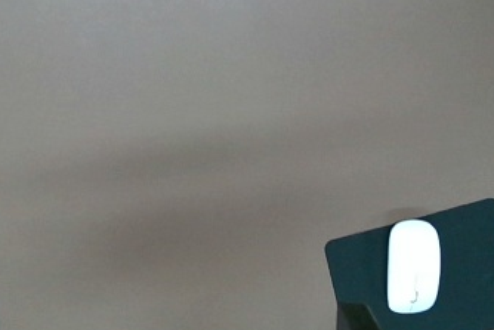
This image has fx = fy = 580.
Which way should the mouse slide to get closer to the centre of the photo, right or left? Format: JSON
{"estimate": "left"}
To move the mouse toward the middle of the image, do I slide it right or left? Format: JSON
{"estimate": "left"}
